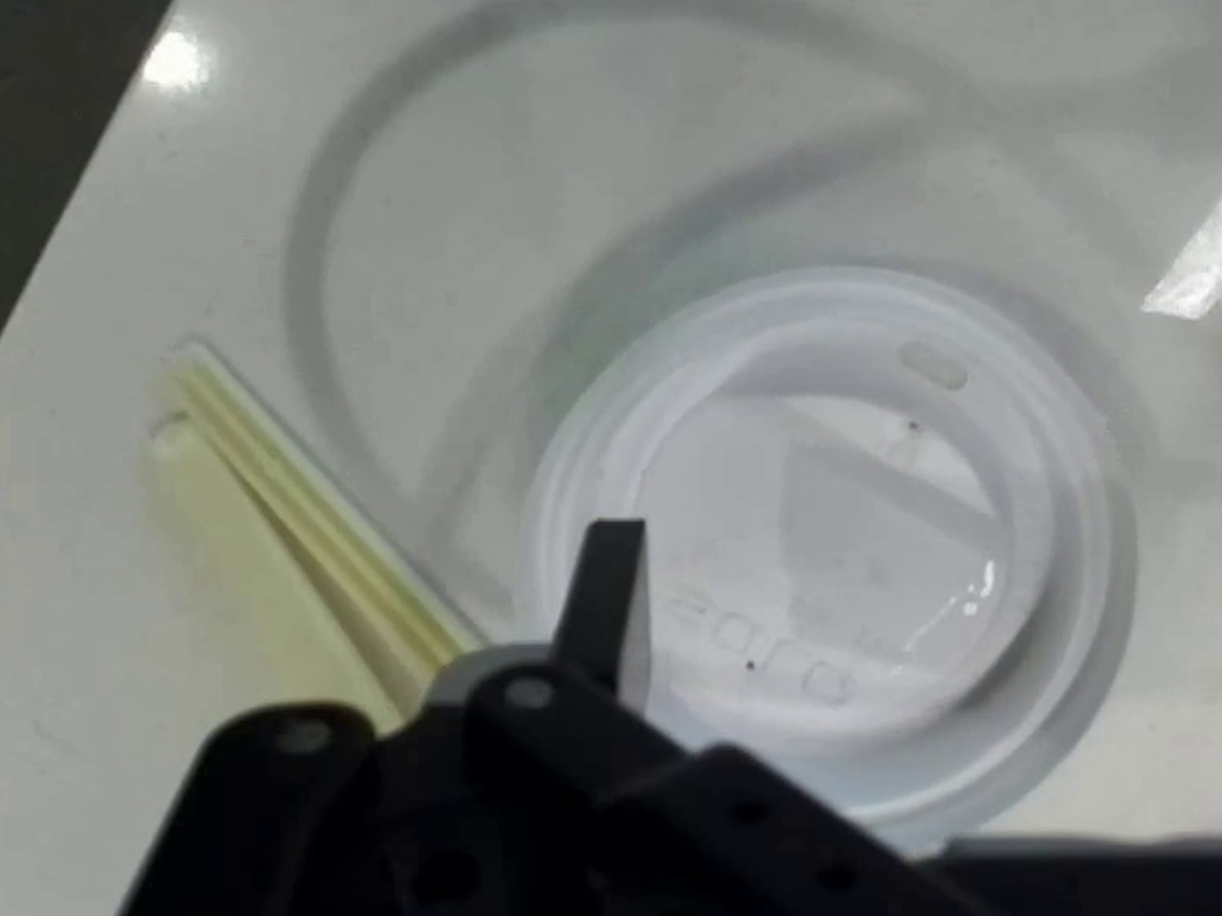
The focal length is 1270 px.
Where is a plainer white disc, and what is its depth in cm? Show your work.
Position in the image: (846, 438)
Endpoints: (598, 378), (1078, 674)
Size in pixels = sqrt((1078 - 598)^2 + (674 - 378)^2) = 564 px
Actual size ≈ 9.3 cm
Depth = focal length * actual size / size in pixels = 1270 * 9.3 / 564 = 20.9 cm
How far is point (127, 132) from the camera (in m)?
0.195
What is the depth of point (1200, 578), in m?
0.206
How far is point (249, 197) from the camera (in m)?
0.197
